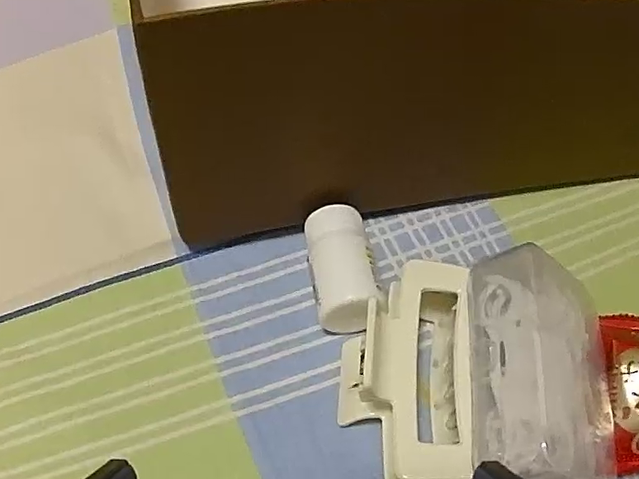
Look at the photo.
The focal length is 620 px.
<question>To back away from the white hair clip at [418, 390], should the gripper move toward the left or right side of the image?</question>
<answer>left</answer>
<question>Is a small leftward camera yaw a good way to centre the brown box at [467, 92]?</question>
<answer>no</answer>
